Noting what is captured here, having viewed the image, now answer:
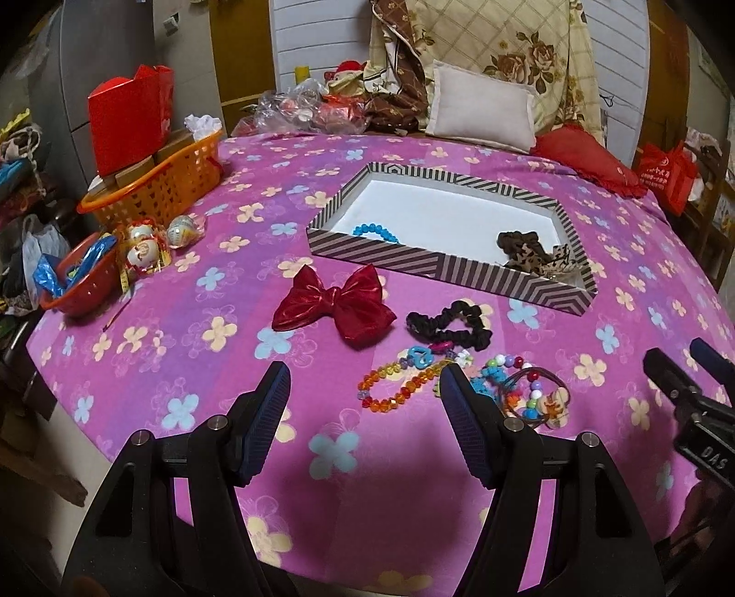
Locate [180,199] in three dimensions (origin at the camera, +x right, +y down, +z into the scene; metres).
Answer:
(-0.343, -0.191, 0.427)

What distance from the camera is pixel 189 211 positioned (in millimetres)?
446

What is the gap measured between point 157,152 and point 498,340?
1.942 feet

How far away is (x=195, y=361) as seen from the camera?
0.228 meters

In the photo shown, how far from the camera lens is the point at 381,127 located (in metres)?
0.847

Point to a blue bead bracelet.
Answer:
[374,229]

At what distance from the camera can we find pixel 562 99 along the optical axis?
0.677 metres

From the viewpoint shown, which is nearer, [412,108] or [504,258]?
[504,258]

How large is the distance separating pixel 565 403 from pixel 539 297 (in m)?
0.118

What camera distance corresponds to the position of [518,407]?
0.623ft

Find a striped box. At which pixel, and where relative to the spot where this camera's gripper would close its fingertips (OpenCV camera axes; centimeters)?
(441, 264), offset (7.7, -7.0, 14.1)

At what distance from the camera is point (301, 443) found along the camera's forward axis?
7.13 inches

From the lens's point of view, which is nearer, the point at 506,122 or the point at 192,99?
the point at 506,122

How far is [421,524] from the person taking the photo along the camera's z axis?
5.44 inches

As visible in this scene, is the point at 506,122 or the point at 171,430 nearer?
the point at 171,430

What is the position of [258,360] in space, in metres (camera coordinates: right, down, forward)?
(-0.091, 0.052, 0.230)

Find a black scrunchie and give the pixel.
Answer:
(450, 324)

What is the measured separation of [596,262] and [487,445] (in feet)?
1.339

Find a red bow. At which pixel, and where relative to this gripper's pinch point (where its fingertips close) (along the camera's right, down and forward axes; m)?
[335, 306], offset (-0.025, -0.030, 0.118)

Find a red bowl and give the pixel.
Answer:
(73, 285)

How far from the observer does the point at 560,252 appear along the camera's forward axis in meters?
0.287

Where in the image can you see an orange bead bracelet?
(399, 388)

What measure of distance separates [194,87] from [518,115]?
1.559 meters
